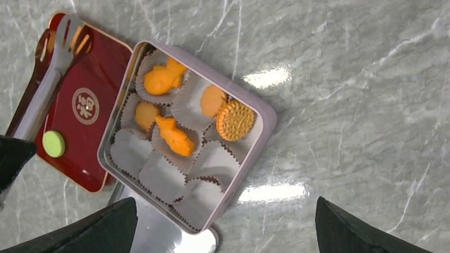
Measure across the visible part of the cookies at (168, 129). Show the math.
True size: about 6.5 cm
Edge pixels: (157, 115), (190, 155)
Size in pixels = sqrt((190 - 157)^2 + (155 - 115)^2) = 52 px
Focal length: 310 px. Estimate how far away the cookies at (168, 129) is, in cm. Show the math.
Depth = focal length * true size / size in pixels = 310 * 6.5 / 52 = 38.8 cm
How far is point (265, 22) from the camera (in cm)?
35.5
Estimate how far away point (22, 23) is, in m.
0.49
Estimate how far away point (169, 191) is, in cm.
42.3
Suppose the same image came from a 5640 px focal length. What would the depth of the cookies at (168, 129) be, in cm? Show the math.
Depth = focal length * true size / size in pixels = 5640 * 6.5 / 52 = 705.0 cm
